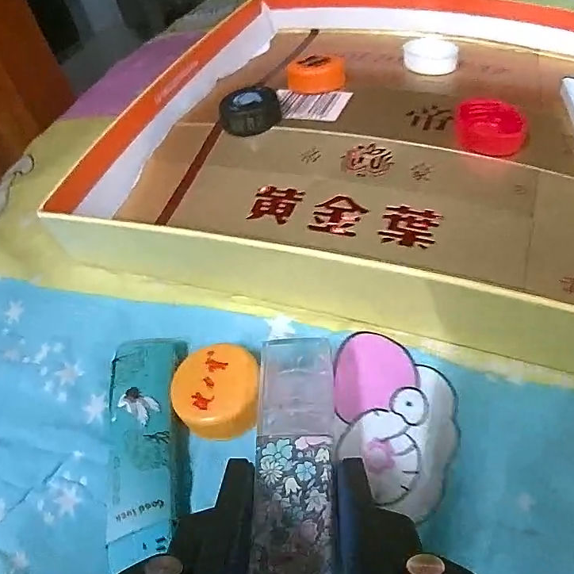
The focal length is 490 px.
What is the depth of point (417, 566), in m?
0.08
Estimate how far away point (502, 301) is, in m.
0.12
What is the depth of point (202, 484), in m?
0.14
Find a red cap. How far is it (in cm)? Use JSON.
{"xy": [490, 127], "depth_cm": 18.0}
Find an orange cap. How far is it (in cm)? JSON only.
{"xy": [217, 380], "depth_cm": 14.7}
